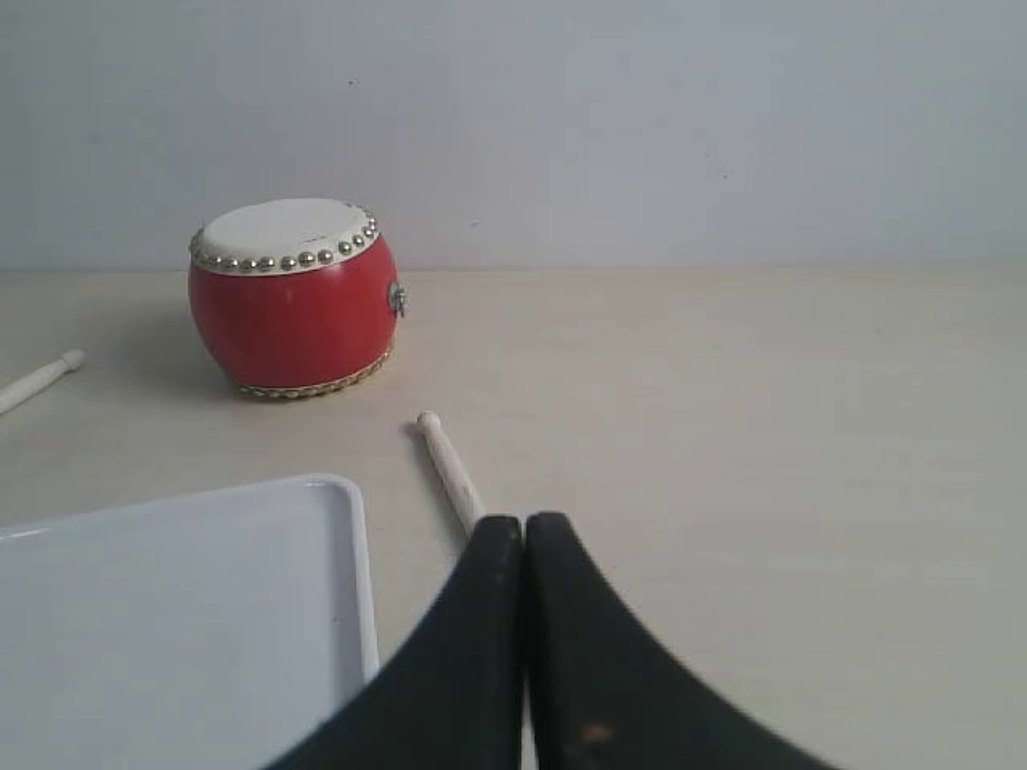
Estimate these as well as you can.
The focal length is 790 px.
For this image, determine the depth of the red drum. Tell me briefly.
Depth: 0.497 metres.
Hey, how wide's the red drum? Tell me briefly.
Roughly 0.134 metres.
